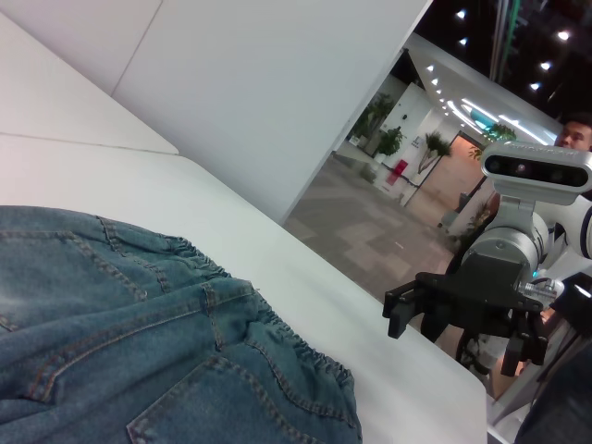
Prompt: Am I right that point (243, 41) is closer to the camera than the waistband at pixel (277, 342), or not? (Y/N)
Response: N

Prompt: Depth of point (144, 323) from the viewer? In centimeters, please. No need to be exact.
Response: Point (144, 323) sits about 37 cm away.

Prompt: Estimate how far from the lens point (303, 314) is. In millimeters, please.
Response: Approximately 624 mm.

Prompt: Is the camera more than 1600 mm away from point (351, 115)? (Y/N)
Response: N

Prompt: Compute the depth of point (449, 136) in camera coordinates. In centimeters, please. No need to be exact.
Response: Somewhere near 538 cm.

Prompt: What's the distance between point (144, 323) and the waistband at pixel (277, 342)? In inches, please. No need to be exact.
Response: Around 5 in, point to point.

